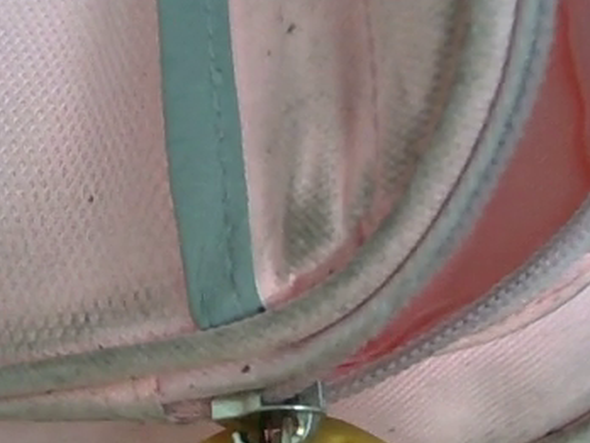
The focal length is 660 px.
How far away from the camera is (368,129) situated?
0.08 m

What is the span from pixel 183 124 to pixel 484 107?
0.117ft

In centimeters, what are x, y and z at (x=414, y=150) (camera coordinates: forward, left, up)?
(7.3, -1.3, 0.8)

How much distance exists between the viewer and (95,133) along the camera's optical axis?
3.90 inches

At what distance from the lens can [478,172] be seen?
72 millimetres

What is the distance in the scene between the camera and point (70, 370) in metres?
0.09

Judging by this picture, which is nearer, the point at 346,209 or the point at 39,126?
the point at 346,209

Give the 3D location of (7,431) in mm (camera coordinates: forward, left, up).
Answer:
(115, 51, -37)

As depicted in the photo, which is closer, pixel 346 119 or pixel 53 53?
pixel 346 119

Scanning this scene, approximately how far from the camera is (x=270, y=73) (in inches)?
3.24

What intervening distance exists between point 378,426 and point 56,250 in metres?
0.05

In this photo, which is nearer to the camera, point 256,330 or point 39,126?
point 256,330

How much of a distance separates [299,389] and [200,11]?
5.0 cm

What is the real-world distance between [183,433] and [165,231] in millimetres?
38

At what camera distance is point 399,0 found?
0.08 meters

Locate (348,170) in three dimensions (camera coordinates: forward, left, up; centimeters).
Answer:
(7.6, -0.6, 0.6)

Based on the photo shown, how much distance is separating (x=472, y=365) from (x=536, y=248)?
20 millimetres

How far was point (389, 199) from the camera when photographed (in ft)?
0.24

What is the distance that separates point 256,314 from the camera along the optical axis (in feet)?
0.24

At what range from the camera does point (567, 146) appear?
0.321ft

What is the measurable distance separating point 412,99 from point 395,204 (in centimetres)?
1.2
